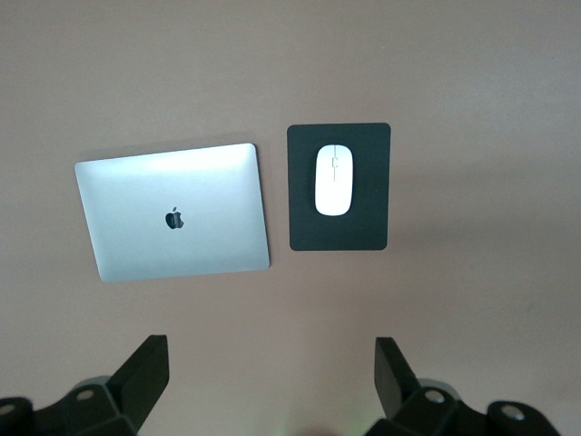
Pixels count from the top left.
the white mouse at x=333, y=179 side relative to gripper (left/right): Right.
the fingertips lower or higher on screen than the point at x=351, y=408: Higher.
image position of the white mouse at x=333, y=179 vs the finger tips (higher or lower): Higher.
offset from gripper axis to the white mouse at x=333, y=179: 0.072 m right, then 0.094 m up.
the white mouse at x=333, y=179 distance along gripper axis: 0.396 m.
